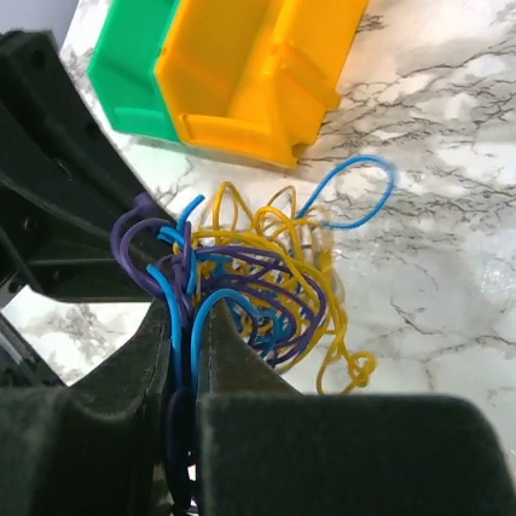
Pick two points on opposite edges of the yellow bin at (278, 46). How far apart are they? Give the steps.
Real size ≈ 13.1 cm
Edge pixels: (179, 6), (341, 68)
Size in pixels = sqrt((341 - 179)^2 + (68 - 6)^2) = 173 px
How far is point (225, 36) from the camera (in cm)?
38.8
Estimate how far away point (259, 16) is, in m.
0.404
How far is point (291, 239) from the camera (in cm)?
32.3
